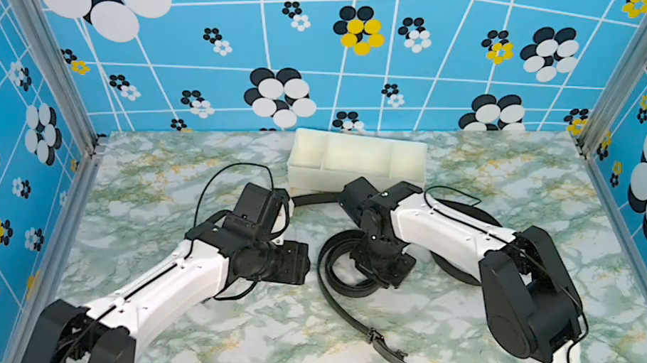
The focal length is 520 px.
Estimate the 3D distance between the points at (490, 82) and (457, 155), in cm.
17.5
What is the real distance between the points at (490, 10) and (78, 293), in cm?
95.5
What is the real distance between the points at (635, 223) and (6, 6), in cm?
131.3
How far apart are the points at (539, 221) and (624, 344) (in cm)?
27.3
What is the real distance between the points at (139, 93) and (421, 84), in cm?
62.6
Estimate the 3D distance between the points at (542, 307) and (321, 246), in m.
0.498
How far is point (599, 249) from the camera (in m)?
1.040
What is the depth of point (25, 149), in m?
1.030
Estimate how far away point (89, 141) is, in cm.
124.9
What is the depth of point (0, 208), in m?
0.905
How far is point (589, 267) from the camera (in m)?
1.015
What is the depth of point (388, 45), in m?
1.082
